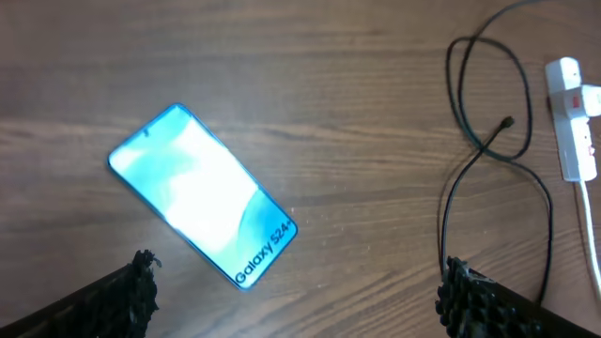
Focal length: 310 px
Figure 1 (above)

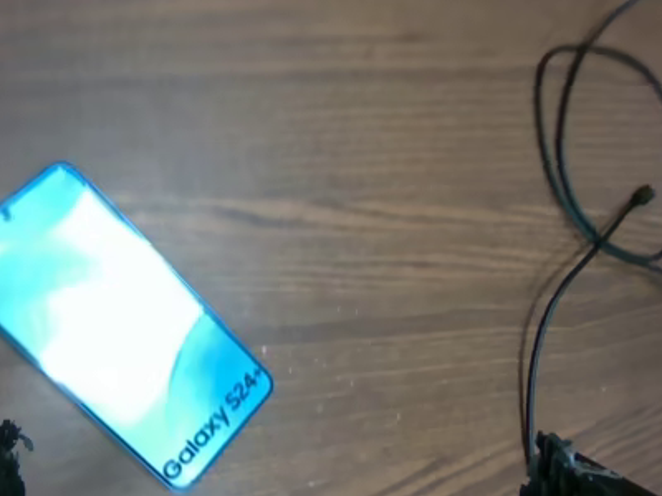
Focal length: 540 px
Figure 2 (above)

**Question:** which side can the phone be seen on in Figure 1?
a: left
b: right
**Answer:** a

